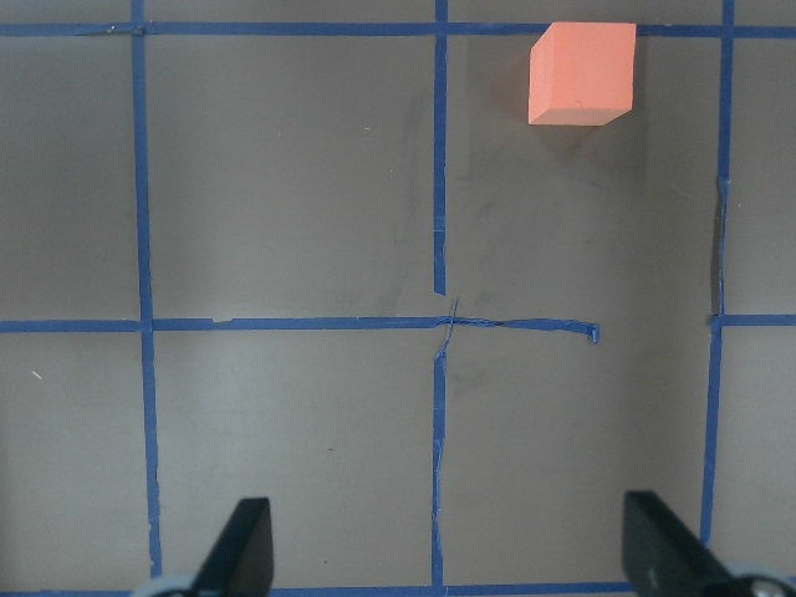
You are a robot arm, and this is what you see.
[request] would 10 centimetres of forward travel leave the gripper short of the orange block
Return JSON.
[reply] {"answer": true}
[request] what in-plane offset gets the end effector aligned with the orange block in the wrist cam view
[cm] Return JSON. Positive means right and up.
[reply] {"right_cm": 12, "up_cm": 20}
